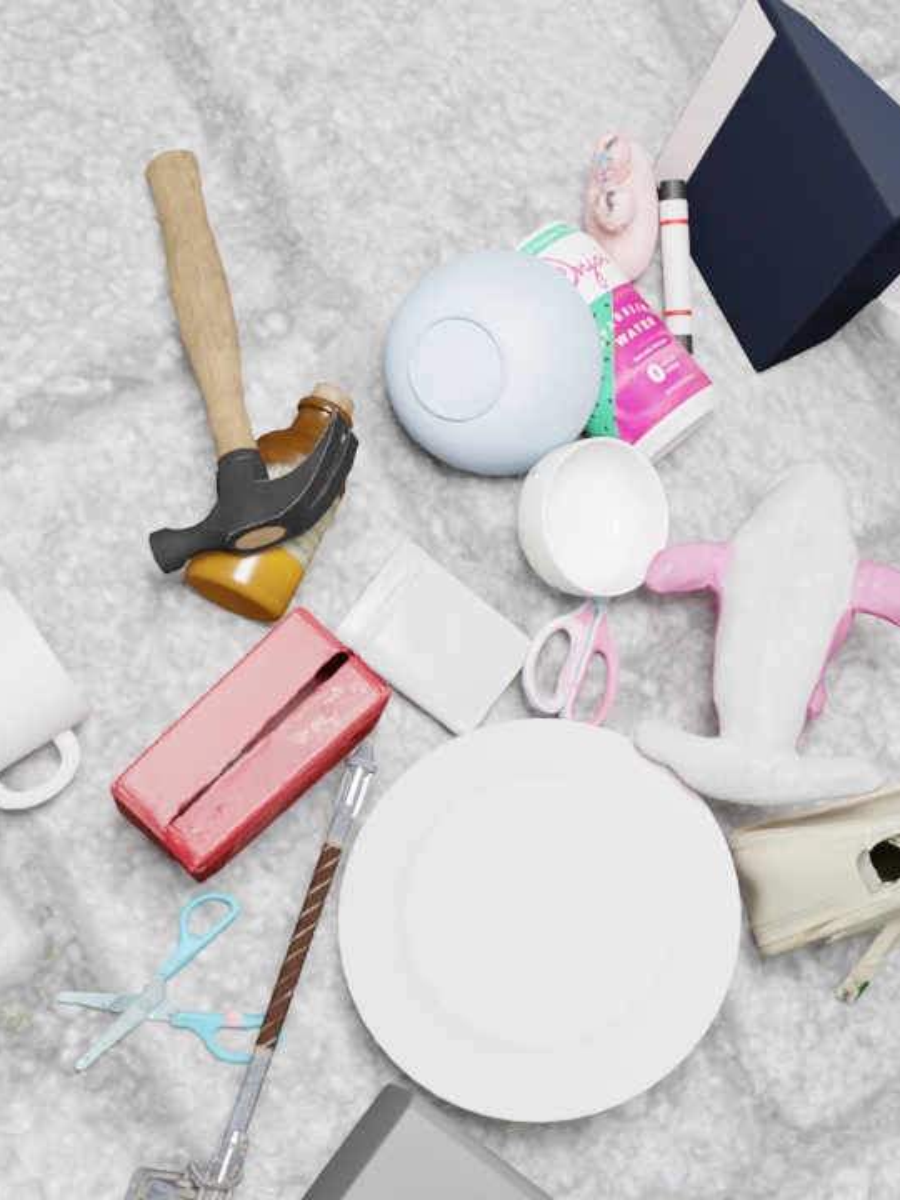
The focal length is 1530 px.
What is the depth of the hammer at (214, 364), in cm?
97.9
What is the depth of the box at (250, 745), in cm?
91.2
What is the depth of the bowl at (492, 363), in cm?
99.4
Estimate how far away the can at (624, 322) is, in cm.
105.3
